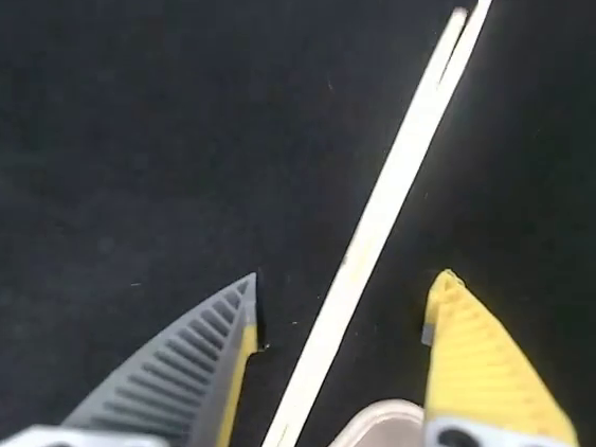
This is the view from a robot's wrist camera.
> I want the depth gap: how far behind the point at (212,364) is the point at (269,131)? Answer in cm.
6.6 cm.
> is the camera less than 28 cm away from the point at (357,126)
Yes.
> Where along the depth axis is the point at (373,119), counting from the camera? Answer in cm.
16.8 cm.
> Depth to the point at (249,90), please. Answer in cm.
16.1 cm.
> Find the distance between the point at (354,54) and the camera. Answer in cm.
16.4 cm.
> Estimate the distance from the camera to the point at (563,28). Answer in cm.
17.1 cm.
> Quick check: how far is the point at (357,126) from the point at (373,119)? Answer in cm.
0.6 cm.
